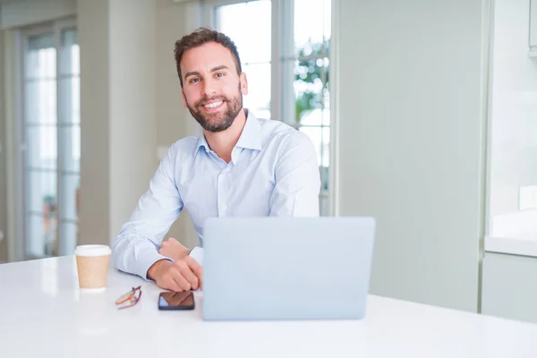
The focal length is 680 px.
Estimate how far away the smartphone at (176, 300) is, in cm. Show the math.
Edges: (157, 301), (194, 300)
True size across the view ≈ 8.2 cm
Apparent size = √((194 − 157)² + (301 − 300)²) = 37 px
Distance from the camera = focal length × true size ÷ apparent size = 680 × 8.2 ÷ 37 = 150.7 cm
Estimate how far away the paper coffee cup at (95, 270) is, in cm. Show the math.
Edges: (92, 244), (92, 289)
True size across the view ≈ 11.2 cm
Apparent size = 289 − 244 = 45 px
Distance from the camera = focal length × true size ÷ apparent size = 680 × 11.2 ÷ 45 = 169.2 cm
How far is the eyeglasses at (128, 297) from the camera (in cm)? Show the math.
Edges: (118, 308), (141, 290)
True size across the view ≈ 6.9 cm
Apparent size = √((141 − 118)² + (308 − 290)²) = 29 px
Distance from the camera = focal length × true size ÷ apparent size = 680 × 6.9 ÷ 29 = 161.8 cm
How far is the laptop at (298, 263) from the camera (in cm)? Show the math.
Edges: (203, 266), (371, 266)
True size across the view ≈ 33.7 cm
Apparent size = 371 − 203 = 168 px
Distance from the camera = focal length × true size ÷ apparent size = 680 × 33.7 ÷ 168 = 136.4 cm
